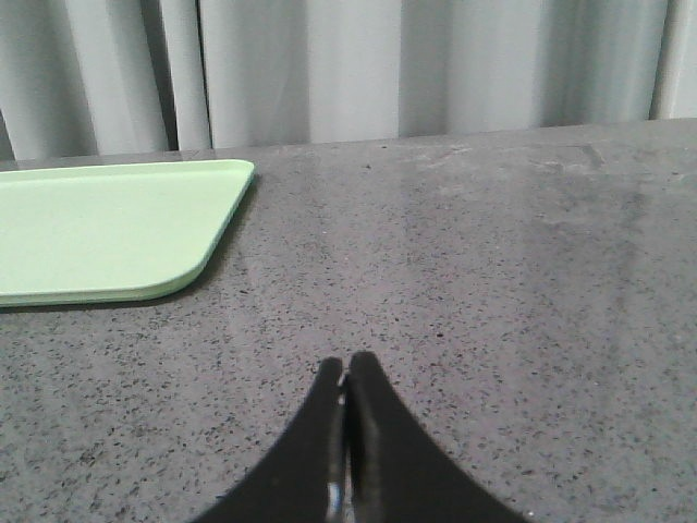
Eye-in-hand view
When you look at this picture and think about how far things are from the camera, which would you say is nearer, the spot at pixel (448, 286) or the spot at pixel (134, 32)? Reply in plain English. Answer: It's the spot at pixel (448, 286).
The spot at pixel (148, 111) vs the spot at pixel (221, 432), which is nearer the lens? Reply in plain English. Answer: The spot at pixel (221, 432), it seems.
Which is at a greater distance from the camera, the spot at pixel (356, 257) or the spot at pixel (298, 328)? Reply in plain English. Answer: Looks like the spot at pixel (356, 257).
Please tell me the depth of the spot at pixel (242, 447) as seen from the camera. No need to be exact. Reply in plain English. Answer: Looks like 21 cm.
